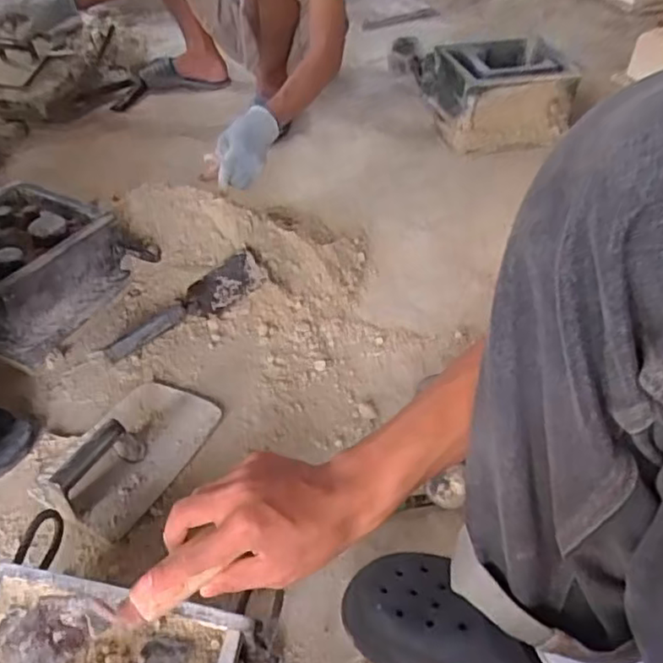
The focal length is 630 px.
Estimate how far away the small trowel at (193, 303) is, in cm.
93.3
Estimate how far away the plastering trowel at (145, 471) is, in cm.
75.5
